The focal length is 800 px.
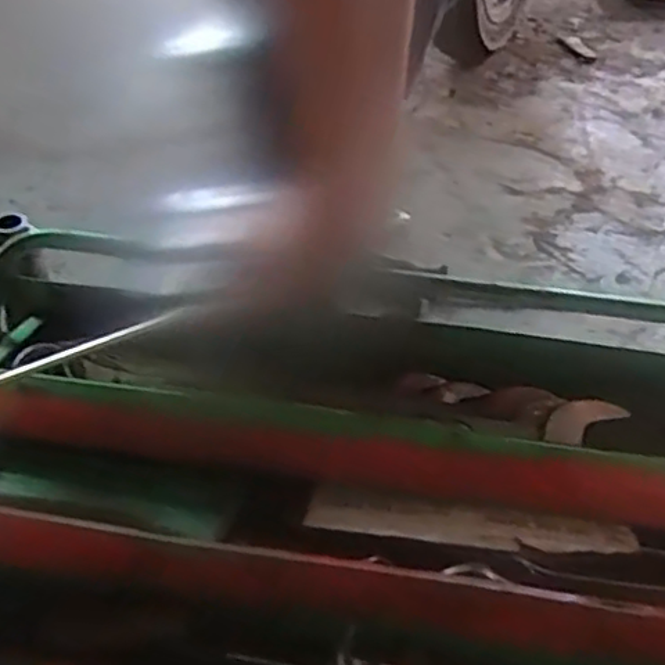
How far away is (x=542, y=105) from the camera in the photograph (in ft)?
4.300

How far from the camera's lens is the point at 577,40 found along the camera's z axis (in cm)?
153.8

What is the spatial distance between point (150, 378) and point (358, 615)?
209mm

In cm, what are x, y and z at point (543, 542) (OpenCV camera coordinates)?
(12.9, 12.9, 49.1)

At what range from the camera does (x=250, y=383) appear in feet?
1.829

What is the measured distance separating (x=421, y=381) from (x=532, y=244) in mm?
525

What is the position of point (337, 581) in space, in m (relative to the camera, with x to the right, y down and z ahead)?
(0.003, 0.161, 0.510)

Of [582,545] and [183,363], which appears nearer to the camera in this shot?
[582,545]

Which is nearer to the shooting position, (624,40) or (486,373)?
(486,373)

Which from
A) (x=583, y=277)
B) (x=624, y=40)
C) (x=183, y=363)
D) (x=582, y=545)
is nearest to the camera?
(x=582, y=545)

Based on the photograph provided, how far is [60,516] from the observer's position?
476 mm

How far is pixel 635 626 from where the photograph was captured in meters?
0.517

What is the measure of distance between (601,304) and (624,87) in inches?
39.43

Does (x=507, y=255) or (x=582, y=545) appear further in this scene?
(x=507, y=255)

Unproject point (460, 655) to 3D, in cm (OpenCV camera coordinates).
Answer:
(8.4, 21.4, 52.2)

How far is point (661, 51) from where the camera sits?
1.512m

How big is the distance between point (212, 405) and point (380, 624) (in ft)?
0.602

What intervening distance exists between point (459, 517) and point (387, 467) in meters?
0.063

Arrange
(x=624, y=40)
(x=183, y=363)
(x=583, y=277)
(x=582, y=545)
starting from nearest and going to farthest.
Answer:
(x=582, y=545) < (x=183, y=363) < (x=583, y=277) < (x=624, y=40)

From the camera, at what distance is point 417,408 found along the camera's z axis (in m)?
0.555

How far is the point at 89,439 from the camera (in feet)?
1.731

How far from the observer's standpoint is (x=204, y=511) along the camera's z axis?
0.496m

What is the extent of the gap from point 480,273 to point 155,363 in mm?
542
